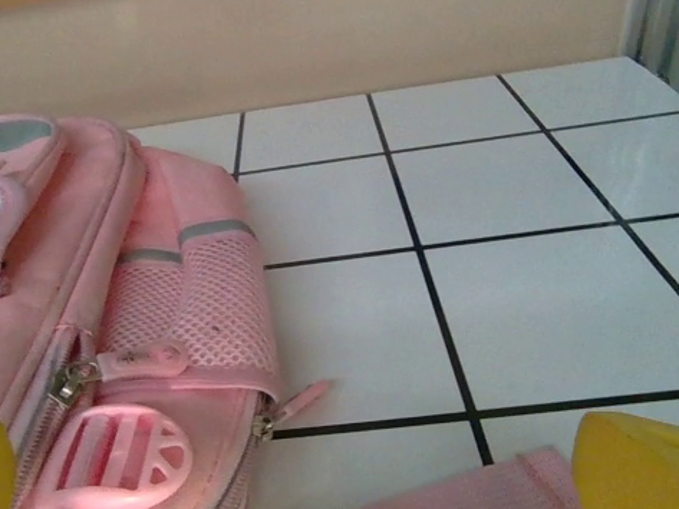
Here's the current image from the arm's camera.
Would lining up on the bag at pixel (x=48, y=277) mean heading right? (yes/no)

No.

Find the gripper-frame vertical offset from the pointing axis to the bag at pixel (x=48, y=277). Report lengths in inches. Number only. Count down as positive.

1.2

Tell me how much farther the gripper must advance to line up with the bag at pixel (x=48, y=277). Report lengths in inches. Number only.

4.3

